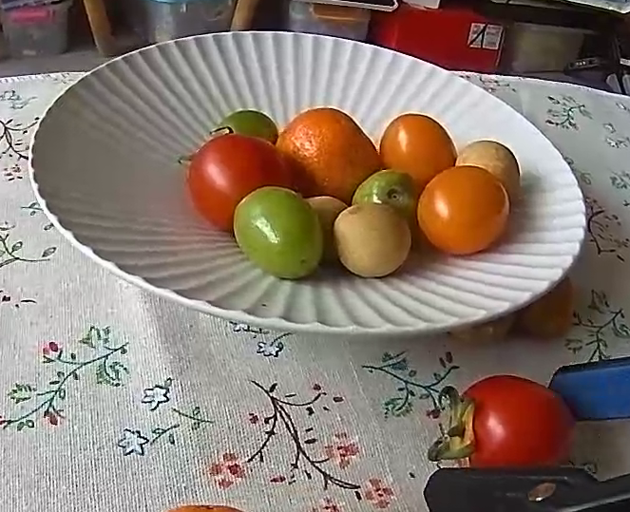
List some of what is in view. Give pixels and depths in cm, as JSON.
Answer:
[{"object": "tomato", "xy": [507, 423], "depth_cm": 18.8}]

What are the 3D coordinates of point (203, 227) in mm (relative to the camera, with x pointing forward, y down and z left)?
(258, -11, 40)

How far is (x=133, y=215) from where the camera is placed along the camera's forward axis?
9.52 inches

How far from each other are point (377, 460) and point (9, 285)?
145 millimetres

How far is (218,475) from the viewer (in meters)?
0.194

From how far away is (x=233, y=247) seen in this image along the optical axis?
25.1 centimetres

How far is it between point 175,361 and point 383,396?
0.068 metres

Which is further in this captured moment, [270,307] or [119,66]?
[119,66]

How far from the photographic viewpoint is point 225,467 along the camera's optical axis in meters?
0.196

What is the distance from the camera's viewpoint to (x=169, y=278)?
203mm

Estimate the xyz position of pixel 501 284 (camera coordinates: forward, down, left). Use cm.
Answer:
(22.1, 0.7, -5.9)

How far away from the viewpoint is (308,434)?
0.209 m

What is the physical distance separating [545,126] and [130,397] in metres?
0.303

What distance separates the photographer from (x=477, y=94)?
0.323m

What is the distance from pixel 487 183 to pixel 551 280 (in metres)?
0.044

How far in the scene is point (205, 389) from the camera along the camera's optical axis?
0.215 metres

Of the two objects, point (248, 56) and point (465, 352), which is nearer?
point (465, 352)

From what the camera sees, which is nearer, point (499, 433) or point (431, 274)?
point (499, 433)
